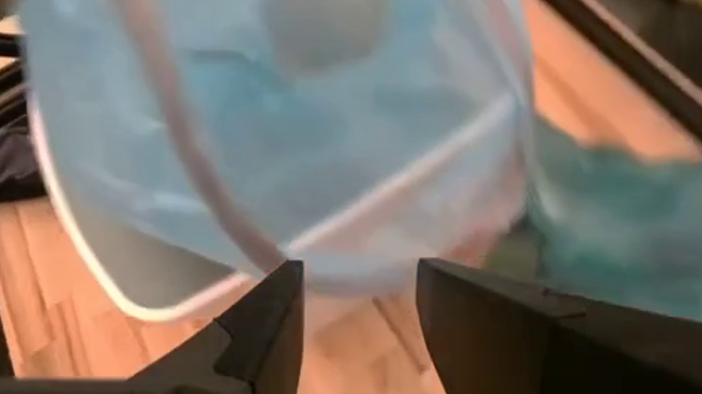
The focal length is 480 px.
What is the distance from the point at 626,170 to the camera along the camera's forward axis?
0.313 meters

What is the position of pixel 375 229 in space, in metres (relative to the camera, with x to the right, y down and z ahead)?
(0.010, 0.014, 0.207)

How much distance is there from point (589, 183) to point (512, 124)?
0.137m

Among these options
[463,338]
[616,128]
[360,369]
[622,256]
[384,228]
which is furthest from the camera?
[616,128]

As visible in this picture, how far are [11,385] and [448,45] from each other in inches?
9.14

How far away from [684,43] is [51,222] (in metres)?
0.984

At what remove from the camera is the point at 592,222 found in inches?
12.59

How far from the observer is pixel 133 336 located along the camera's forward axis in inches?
19.03

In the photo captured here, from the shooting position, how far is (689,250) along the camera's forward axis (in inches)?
11.78

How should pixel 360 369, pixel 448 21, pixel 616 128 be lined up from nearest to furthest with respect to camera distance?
pixel 448 21, pixel 360 369, pixel 616 128

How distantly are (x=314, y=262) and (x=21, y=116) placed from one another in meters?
0.591

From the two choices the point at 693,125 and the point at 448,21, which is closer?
the point at 448,21

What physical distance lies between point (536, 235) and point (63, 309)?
479mm

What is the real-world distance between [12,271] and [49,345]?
10.7 cm

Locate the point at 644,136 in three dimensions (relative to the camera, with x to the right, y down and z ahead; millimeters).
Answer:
(299, -62, 513)

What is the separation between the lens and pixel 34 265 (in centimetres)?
52.3

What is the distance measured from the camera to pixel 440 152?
0.212 meters

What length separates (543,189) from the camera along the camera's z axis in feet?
1.112

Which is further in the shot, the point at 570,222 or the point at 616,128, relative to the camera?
the point at 616,128

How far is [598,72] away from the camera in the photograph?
0.545 meters

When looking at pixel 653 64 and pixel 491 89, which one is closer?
pixel 491 89

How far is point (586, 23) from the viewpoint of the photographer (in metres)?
0.555

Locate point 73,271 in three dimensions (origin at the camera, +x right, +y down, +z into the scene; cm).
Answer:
(-31.2, 8.4, 51.6)
